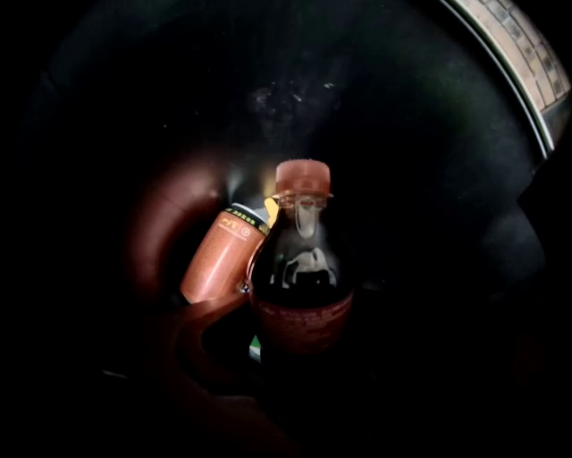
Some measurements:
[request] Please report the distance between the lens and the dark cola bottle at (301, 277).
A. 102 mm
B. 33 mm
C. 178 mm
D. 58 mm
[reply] D
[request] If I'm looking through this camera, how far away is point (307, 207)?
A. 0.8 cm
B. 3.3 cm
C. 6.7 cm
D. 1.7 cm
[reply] C
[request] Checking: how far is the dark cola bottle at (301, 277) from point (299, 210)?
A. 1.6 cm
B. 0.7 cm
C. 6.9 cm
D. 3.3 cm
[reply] D
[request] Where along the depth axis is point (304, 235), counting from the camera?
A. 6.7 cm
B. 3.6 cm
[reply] A
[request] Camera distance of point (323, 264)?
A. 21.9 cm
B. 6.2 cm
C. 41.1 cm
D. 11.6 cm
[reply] B
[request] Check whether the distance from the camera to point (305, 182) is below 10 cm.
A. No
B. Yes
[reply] B
